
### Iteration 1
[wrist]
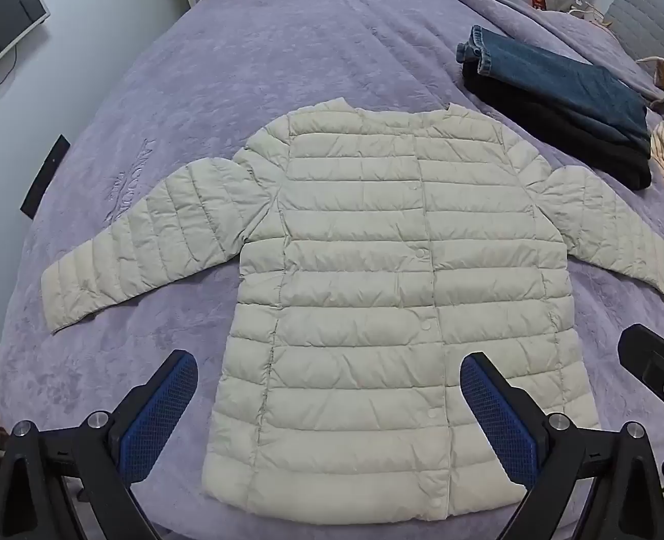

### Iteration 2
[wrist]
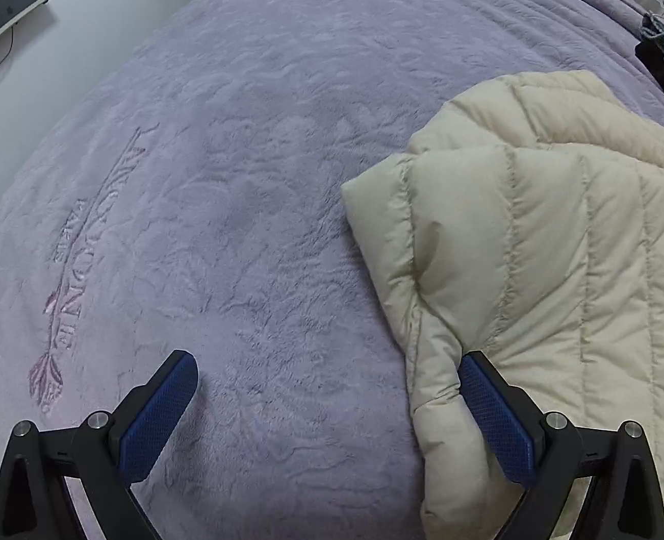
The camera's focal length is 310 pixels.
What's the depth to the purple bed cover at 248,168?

About 170 mm.

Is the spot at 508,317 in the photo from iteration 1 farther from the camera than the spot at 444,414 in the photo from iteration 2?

Yep.

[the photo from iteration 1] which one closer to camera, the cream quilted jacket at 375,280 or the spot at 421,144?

The cream quilted jacket at 375,280.

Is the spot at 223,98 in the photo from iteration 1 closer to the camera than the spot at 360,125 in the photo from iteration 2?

Nope.

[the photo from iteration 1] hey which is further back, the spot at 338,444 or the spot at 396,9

The spot at 396,9.

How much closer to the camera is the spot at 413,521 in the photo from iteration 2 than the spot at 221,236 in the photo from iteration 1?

282 mm.

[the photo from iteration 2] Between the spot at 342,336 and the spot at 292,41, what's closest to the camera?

The spot at 342,336.

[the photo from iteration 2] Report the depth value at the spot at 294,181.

About 160 mm.

